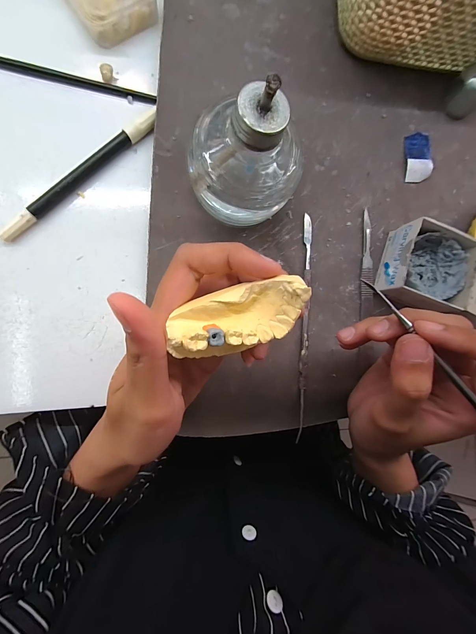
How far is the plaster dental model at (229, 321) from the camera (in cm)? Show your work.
Opposite edges: (166, 342), (310, 294)
True size across the line of sight ≈ 6.7 cm
Size in pixels = sqrt((310 - 166)^2 + (342 - 294)^2) = 152 px
Focal length ≈ 280 px
Distance = focal length * true size / size in pixels = 280 * 6.7 / 152 = 12.3 cm
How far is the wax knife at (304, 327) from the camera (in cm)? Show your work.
Opposite edges: (307, 213), (300, 437)
True size across the line of sight ≈ 17.5 cm
Size in pixels = sqrt((307 - 300)^2 + (437 - 213)^2) = 224 px
Distance = focal length * true size / size in pixels = 280 * 17.5 / 224 = 21.9 cm
